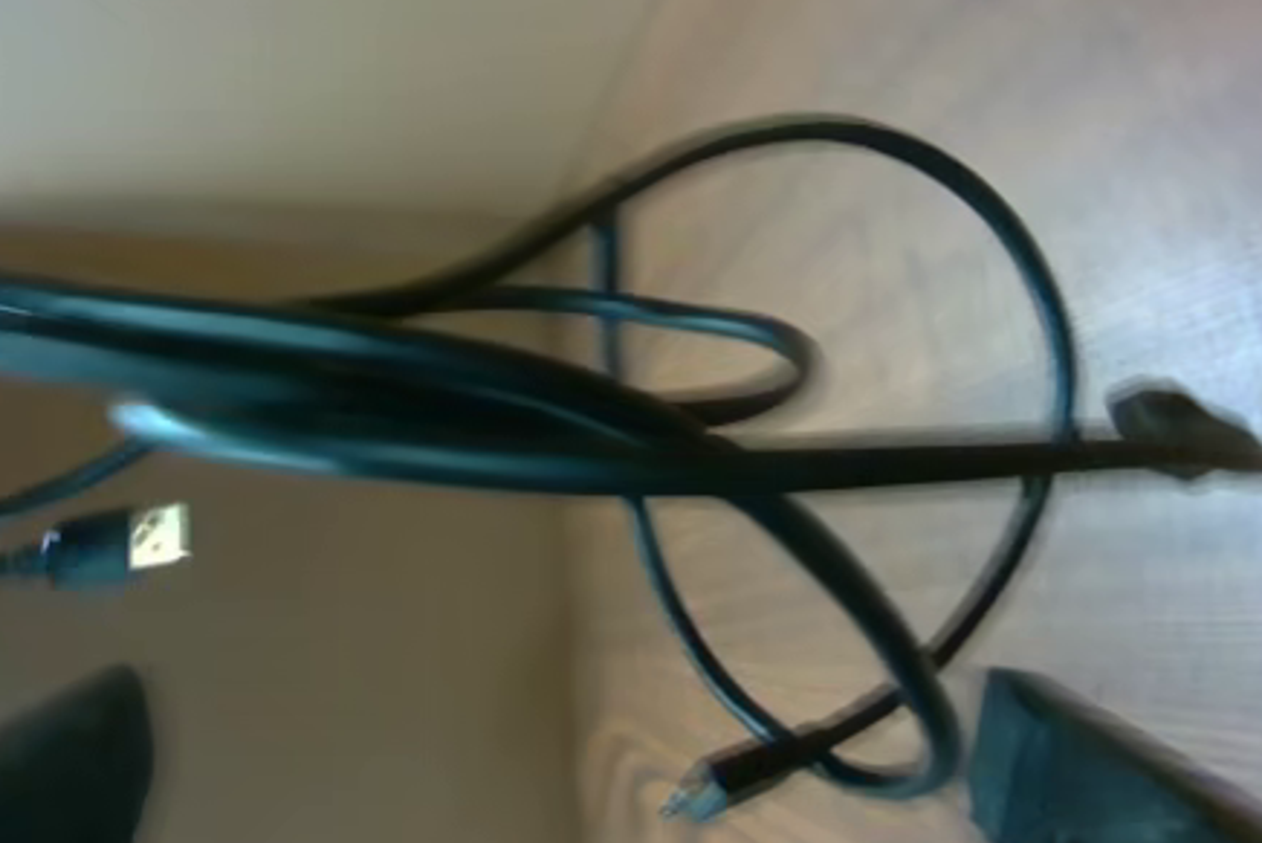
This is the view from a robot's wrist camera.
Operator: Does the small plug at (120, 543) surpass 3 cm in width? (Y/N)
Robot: N
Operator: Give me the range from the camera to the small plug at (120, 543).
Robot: 20.2 cm
